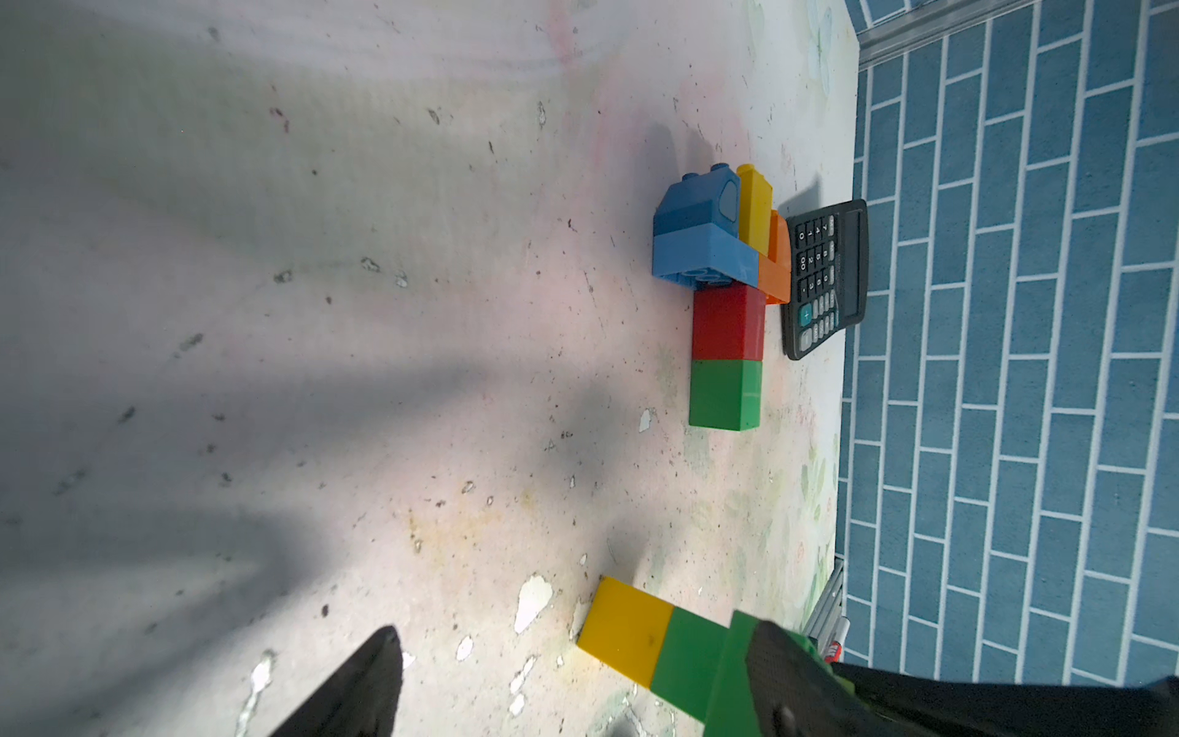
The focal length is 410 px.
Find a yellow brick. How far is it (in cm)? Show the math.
Pixel: (624, 631)
Edge pixels: (587, 617), (662, 645)
Apparent span = sqrt((662 - 587)^2 + (645 - 617)^2) = 80 px
Actual span ≈ 3.5 cm
Depth = focal length * actual span / apparent span = 410 * 3.5 / 80 = 17.9 cm
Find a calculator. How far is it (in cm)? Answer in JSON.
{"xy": [829, 234], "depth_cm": 38.9}
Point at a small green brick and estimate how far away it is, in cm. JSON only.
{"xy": [726, 382], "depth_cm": 23.7}
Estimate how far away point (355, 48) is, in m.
0.106
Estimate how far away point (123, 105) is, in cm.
7.8
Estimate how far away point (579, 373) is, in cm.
17.6
